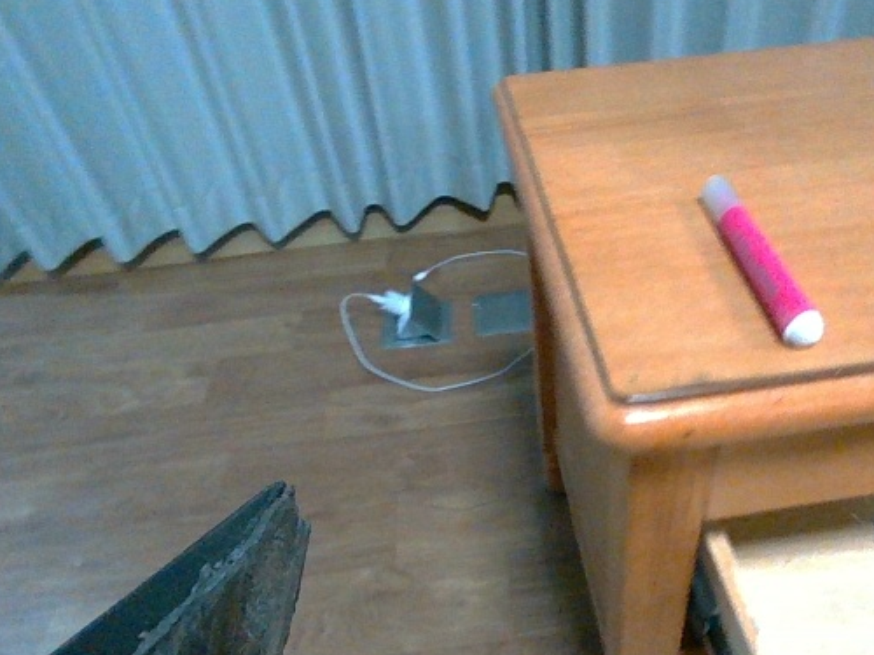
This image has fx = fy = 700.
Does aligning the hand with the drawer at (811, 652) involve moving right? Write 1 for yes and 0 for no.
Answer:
1
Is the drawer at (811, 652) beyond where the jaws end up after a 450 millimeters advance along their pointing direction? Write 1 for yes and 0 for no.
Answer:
0
